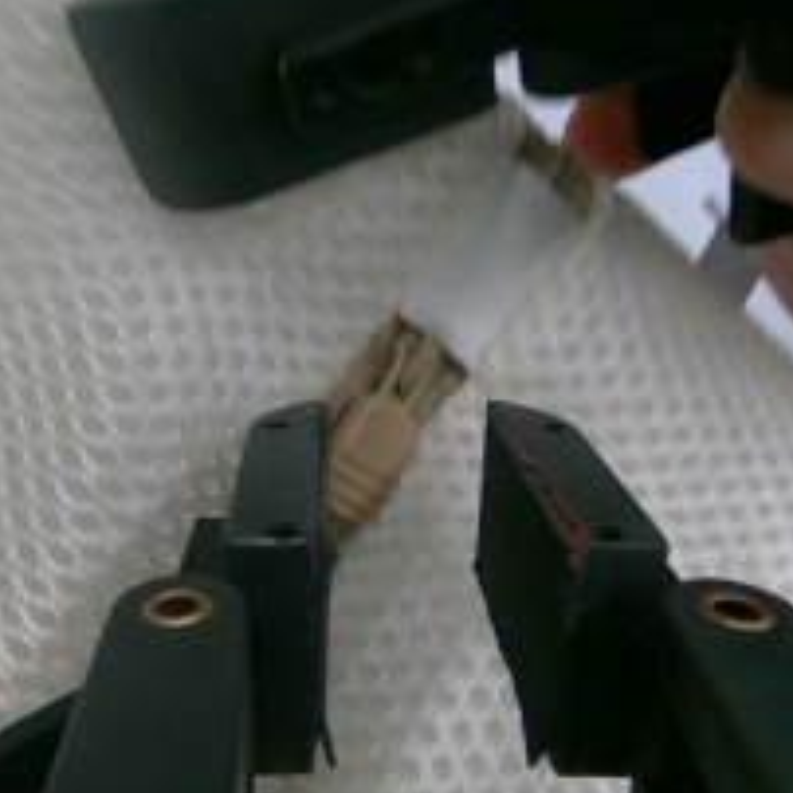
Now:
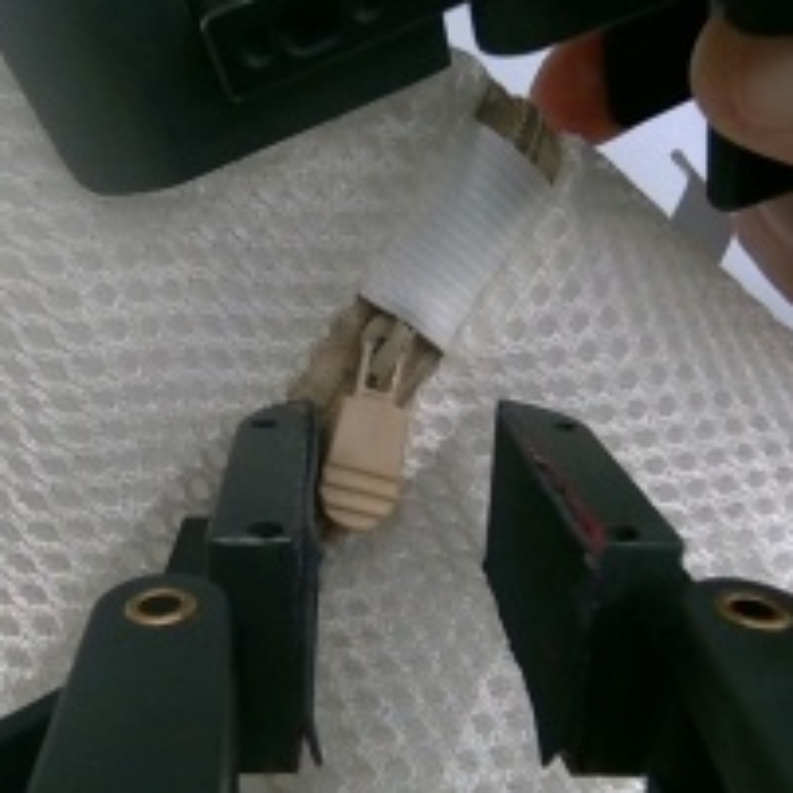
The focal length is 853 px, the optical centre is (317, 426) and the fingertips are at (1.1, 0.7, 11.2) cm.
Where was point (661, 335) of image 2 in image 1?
[679, 369]
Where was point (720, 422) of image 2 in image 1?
[734, 453]
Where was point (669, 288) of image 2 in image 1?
[688, 326]
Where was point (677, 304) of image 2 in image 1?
[695, 341]
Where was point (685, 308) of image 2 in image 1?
[702, 345]
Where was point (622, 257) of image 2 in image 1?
[645, 294]
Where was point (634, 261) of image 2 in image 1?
[656, 298]
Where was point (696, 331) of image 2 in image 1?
[713, 367]
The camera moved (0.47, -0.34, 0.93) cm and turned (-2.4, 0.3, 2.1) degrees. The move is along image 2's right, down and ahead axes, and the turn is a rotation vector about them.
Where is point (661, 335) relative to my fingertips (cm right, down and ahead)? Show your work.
In image 1: (679, 369)
Lens distortion: small
Without the rotation = (679, 369) rotated by (2.4, -0.3, -2.1) degrees = (672, 320)
Parallax in y = 320 − 335 = -15 px
Pixels from centre = 320 − 426 = -106 px
Depth = (focal length × move down − pixels from centre × move ahead) / parallax = (853 × (-0.34) − (-106) × 0.93) / (-15) = (-290.02 − (-98.58)) / (-15) = -191.44 / (-15) = 12.8 cm
Right of the camera = (x − centre x) × depth / focal length = (661 − 317) × 12.8 / 853 = 5.2 cm
Down from the camera = (y − centre y) × depth / focal length = (335 − 426) × 12.8 / 853 = -1.4 cm
From the fingertips = (right, down, depth) − fingertips = (5.2, -1.4, 12.8) − (1.1, 0.7, 11.2) = (4.1, -2.1, 1.6) cm
Between the fingers? no
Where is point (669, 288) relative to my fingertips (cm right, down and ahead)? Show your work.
In image 1: (688, 326)
Lens distortion: small
Without the rotation = (688, 326) rotated by (2.4, -0.3, -2.1) degrees = (680, 276)
Parallax in y = 276 − 288 = -12 px
Pixels from centre = 276 − 426 = -150 px
Depth = (focal length × move down − pixels from centre × move ahead) / parallax = (853 × (-0.34) − (-150) × 0.93) / (-12) = (-290.02 − (-139.5)) / (-12) = -150.52 / (-12) = 12.5 cm
Right of the camera = (x − centre x) × depth / focal length = (669 − 317) × 12.5 / 853 = 5.2 cm
Down from the camera = (y − centre y) × depth / focal length = (288 − 426) × 12.5 / 853 = -2.0 cm
From the fingertips = (right, down, depth) − fingertips = (5.2, -2.0, 12.5) − (1.1, 0.7, 11.2) = (4.1, -2.7, 1.3) cm
Between the fingers? no
